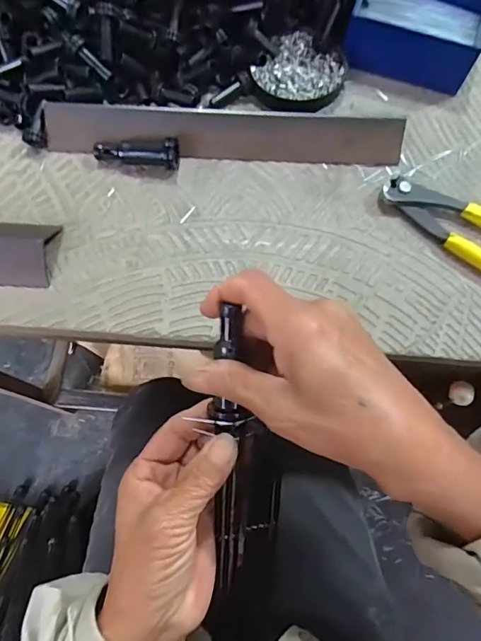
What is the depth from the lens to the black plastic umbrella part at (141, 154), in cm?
34.9
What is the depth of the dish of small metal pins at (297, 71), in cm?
38.3
